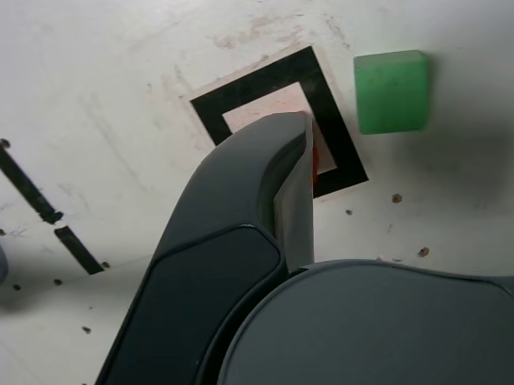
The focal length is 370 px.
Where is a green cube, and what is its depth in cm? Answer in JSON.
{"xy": [392, 92], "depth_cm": 21.5}
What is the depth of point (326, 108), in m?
0.260
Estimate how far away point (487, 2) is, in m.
0.216
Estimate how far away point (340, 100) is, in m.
0.256
